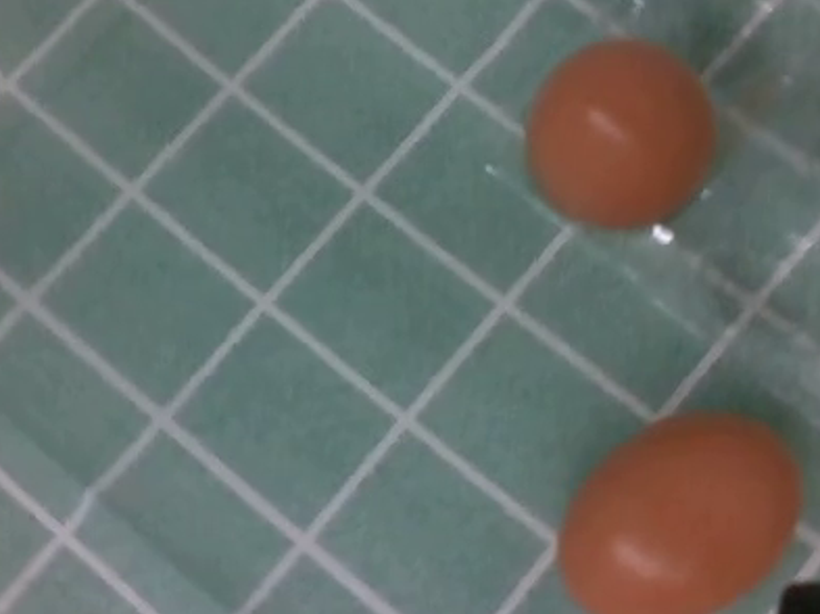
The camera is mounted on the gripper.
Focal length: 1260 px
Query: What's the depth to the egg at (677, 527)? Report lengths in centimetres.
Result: Close to 27.0 centimetres.
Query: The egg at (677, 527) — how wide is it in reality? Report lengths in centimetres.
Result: Close to 4.1 centimetres.
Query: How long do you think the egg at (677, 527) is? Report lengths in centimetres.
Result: Looks like 5.7 centimetres.
